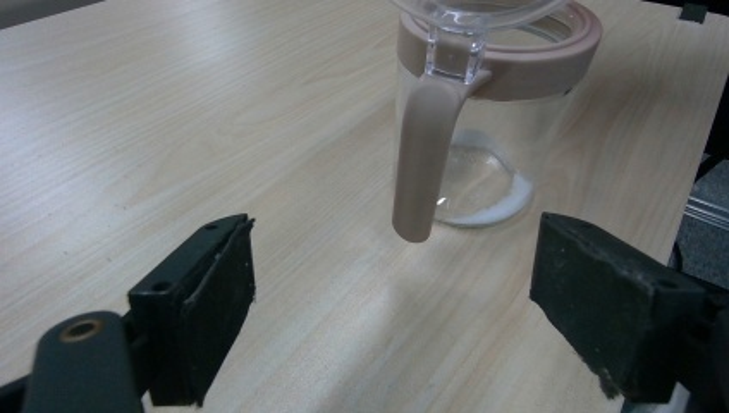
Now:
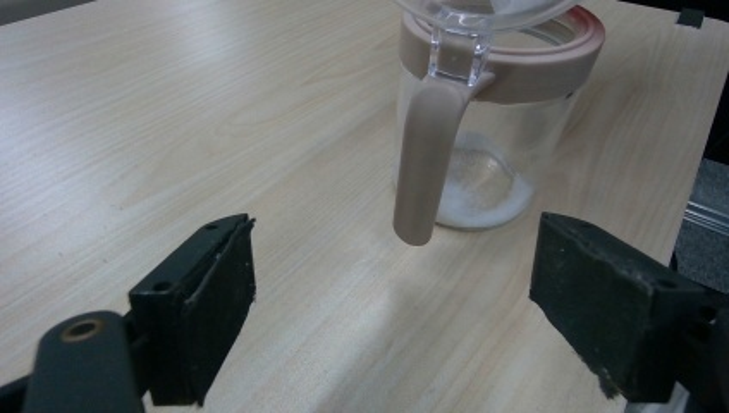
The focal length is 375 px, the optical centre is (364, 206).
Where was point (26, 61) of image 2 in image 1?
[31, 63]
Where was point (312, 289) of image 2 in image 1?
[312, 287]
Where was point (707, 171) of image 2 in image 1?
[714, 168]
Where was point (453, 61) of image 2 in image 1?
[449, 59]
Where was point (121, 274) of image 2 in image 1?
[125, 272]
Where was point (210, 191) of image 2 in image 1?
[212, 190]
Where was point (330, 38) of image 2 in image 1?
[331, 37]
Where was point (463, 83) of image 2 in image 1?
[460, 81]
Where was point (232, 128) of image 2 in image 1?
[234, 127]
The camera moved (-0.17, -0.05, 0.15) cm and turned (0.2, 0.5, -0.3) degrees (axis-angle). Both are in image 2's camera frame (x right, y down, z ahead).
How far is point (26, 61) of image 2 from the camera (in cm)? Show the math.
Same point in image 1: (31, 63)
Lens distortion: small
Without the rotation = (31, 63) rotated by (-0.2, -0.5, 0.3) degrees = (26, 62)
Disparity in y = 62 − 61 = 1 px, too small to triangulate
Estimated depth ≈ 31.8 cm
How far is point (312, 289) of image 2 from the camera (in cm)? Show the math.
Same point in image 1: (312, 287)
Lens distortion: small
Without the rotation = (312, 287) rotated by (-0.2, -0.5, 0.3) degrees = (308, 288)
Disparity in x = 308 − 312 = -4 px, too small to triangulate
Estimated depth ≈ 17.1 cm
